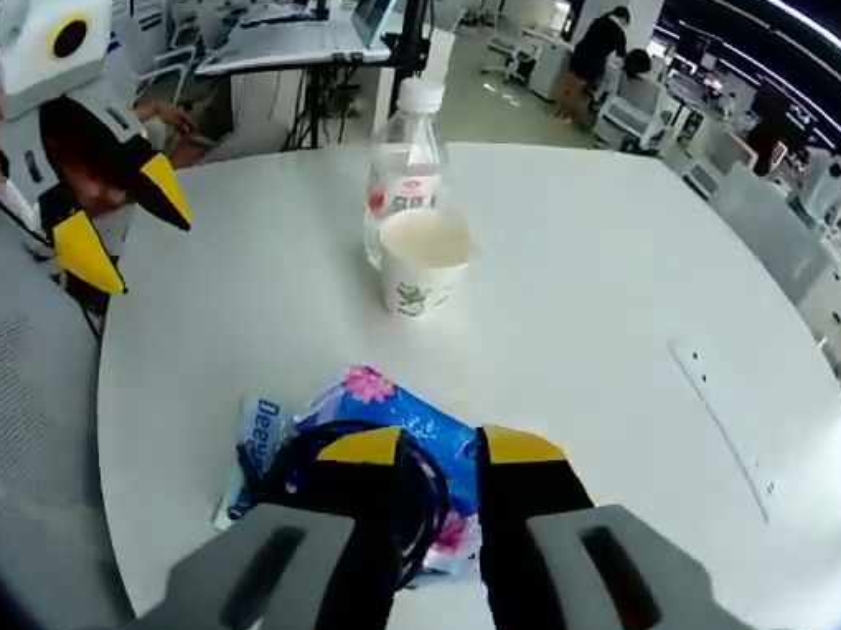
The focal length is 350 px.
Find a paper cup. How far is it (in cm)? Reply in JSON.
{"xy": [424, 248], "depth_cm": 26.2}
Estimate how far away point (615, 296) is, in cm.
37.1
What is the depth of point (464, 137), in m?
2.334
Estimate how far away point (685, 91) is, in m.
2.252
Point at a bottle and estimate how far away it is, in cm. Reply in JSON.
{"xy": [409, 157], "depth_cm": 24.1}
